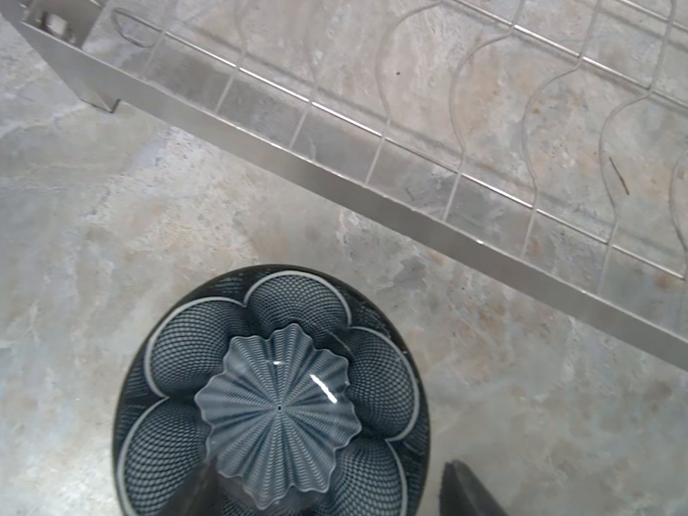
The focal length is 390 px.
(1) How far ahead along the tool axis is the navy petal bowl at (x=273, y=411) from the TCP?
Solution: 7.4 centimeters
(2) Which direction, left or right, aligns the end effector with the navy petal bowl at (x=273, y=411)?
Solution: Left
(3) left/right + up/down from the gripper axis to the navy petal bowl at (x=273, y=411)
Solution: Left: 2.5 centimeters and down: 5.7 centimeters
